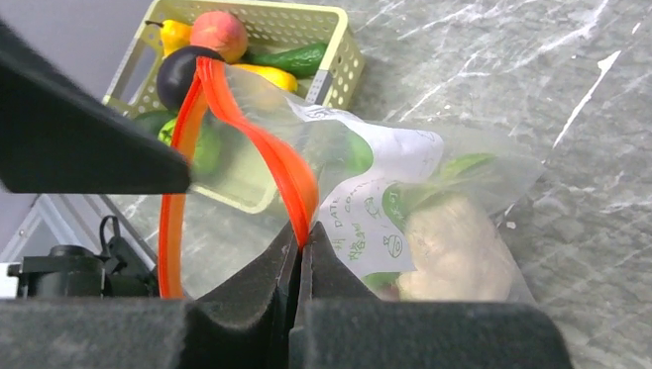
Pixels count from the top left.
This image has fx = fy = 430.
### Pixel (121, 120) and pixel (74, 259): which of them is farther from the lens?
Comparing pixel (74, 259) and pixel (121, 120), the more distant object is pixel (74, 259).

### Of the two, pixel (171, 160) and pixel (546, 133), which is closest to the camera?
Out of pixel (171, 160) and pixel (546, 133), closest to the camera is pixel (171, 160).

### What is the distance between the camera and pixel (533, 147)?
Pixel (533, 147) has a depth from the camera of 37.4 cm.

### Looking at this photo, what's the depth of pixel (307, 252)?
By my estimate, pixel (307, 252) is 11.0 cm from the camera.

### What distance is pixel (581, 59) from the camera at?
From where the picture was taken, pixel (581, 59) is about 37.7 cm away.

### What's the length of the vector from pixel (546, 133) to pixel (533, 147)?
The real-world distance between pixel (546, 133) and pixel (533, 147) is approximately 1.7 cm.

